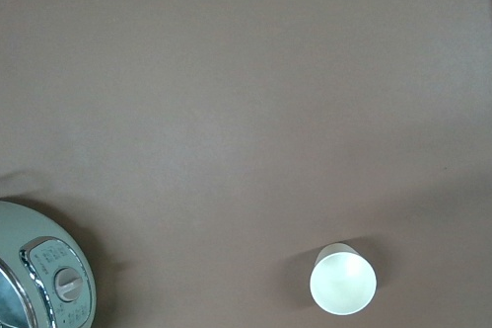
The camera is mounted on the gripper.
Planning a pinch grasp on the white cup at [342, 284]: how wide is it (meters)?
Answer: approx. 0.079m
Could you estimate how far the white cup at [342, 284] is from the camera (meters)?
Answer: approx. 0.445m
